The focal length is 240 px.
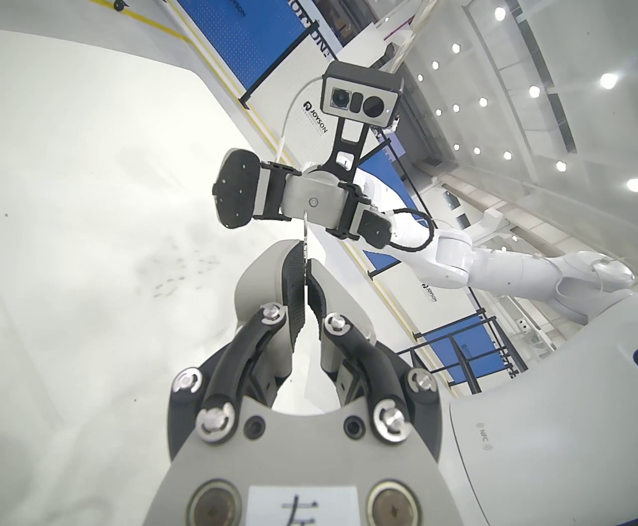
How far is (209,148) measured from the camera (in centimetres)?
45.4

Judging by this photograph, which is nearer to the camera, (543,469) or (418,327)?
(543,469)

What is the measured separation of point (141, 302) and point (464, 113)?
829.7cm

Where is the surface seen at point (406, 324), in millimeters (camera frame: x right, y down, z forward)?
(1820, 1136, 4443)

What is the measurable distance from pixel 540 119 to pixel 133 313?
7818 millimetres

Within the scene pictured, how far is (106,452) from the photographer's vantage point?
0.518ft

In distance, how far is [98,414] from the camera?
0.16m

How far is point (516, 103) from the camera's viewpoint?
5052 mm

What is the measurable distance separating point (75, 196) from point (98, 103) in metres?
0.16

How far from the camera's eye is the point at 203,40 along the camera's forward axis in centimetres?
247.6

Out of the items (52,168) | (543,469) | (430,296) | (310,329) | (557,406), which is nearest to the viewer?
(52,168)

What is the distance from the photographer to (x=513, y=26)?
14.266ft

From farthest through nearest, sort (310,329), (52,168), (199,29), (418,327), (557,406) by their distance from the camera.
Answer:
(418,327) > (199,29) > (310,329) > (557,406) > (52,168)

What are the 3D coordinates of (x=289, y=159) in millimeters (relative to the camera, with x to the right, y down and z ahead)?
(-250, -1335, 3038)

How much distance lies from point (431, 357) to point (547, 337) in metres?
2.27

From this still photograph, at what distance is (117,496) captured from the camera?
15.0cm

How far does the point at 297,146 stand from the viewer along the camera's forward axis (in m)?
2.94

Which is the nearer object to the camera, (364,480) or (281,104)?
(364,480)

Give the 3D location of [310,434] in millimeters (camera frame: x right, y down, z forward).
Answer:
(0, 42, 57)

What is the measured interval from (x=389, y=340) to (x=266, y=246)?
3.22m

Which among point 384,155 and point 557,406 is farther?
point 384,155

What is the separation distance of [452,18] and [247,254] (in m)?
8.45

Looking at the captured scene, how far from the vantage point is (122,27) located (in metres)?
1.51
